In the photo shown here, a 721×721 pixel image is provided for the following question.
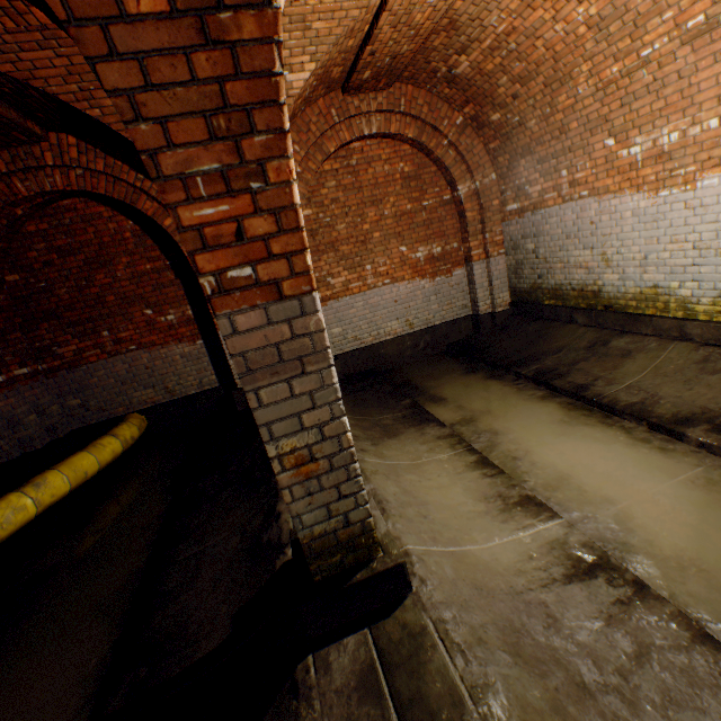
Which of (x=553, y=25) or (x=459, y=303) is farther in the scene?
(x=459, y=303)

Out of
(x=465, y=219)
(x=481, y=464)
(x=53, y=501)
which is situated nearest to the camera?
(x=481, y=464)

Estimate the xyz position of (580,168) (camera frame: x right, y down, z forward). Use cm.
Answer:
(313, -273, 512)

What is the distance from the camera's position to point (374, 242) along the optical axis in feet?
22.5

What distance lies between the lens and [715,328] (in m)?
4.09

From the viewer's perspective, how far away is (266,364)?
1685 mm

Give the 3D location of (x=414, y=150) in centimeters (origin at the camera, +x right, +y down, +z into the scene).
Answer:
(99, -390, 669)

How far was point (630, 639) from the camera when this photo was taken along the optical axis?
1.93 metres

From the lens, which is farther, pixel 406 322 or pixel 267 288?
pixel 406 322

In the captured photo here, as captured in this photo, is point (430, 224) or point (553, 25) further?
point (430, 224)

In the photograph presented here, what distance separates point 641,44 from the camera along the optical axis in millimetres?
3773

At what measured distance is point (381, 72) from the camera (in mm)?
5234

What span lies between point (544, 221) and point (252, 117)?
600 centimetres

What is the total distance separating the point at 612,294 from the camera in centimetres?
530

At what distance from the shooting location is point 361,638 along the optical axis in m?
1.93

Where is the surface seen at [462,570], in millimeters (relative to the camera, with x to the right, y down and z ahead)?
(664, 1369, 2350)

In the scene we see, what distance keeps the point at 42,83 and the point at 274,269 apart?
4194 millimetres

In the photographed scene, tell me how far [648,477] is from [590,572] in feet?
4.45

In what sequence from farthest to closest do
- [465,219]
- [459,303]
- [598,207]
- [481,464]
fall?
1. [459,303]
2. [465,219]
3. [598,207]
4. [481,464]

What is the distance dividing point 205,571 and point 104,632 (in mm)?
879

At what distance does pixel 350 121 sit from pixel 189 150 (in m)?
5.62

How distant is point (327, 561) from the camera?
6.69ft

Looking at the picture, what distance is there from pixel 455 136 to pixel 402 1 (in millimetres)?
2884
